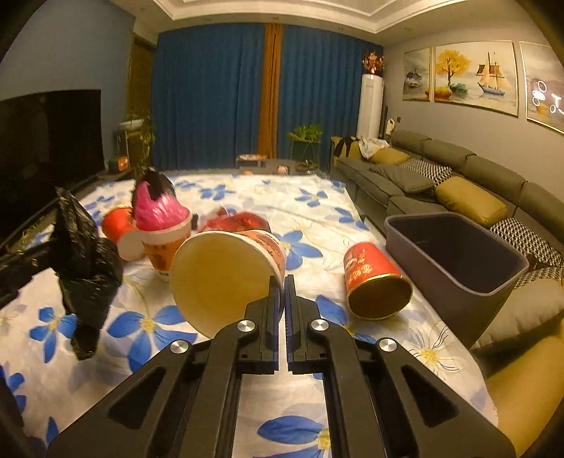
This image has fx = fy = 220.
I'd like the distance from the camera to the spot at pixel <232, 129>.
Looks like 9.8 ft.
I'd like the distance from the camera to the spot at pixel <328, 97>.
Looks like 9.4 ft.
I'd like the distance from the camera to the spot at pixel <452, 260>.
Looks like 1.2 ft.
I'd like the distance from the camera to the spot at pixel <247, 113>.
Looks like 9.5 ft.
